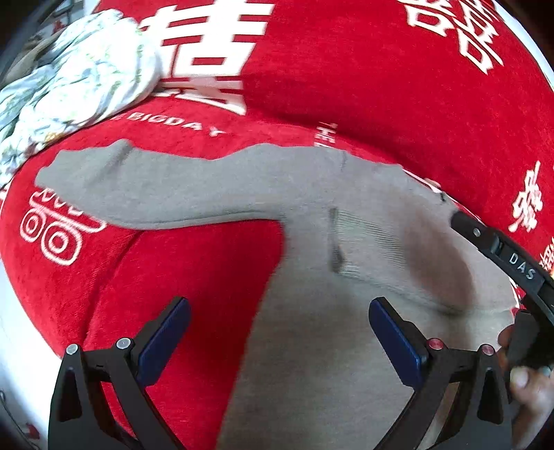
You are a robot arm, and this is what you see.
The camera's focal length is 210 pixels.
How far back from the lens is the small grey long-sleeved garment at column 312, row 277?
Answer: 16.3cm
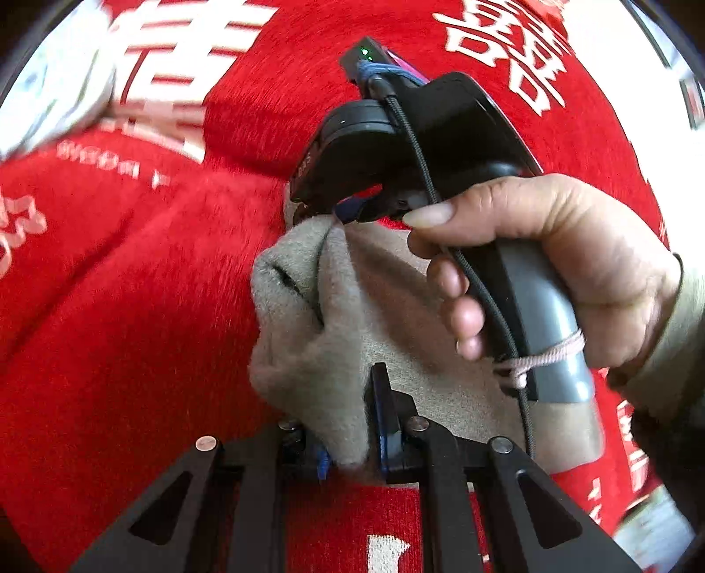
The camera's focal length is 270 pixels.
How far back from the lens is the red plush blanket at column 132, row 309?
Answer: 12.1cm
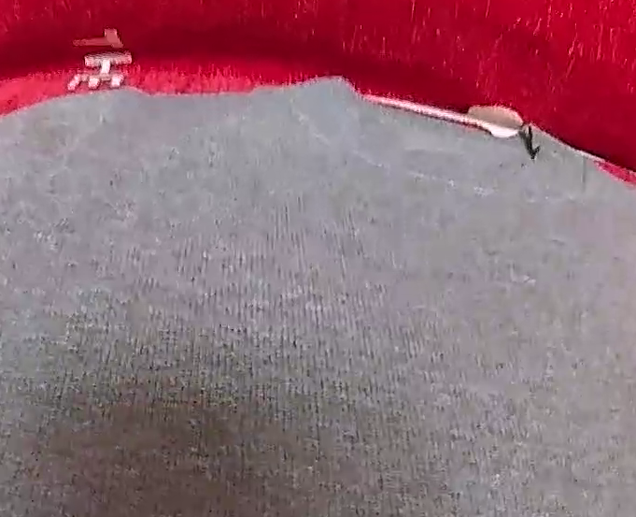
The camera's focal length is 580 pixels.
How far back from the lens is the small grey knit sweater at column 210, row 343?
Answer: 14.3cm
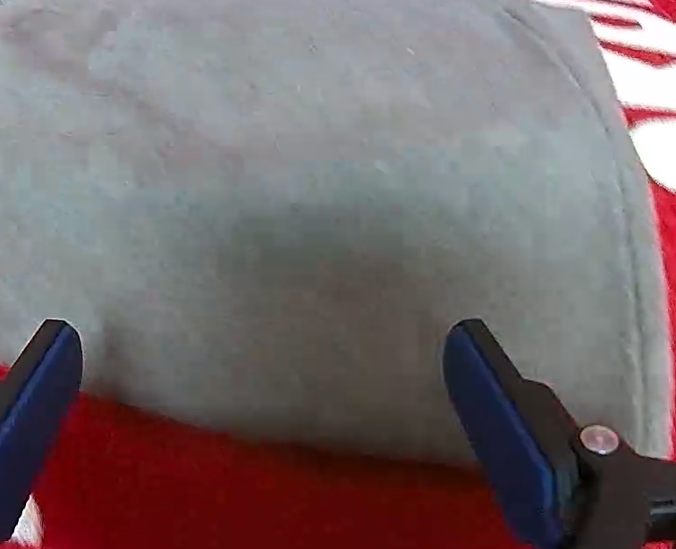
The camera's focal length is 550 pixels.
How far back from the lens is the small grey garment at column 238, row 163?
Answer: 18.0cm
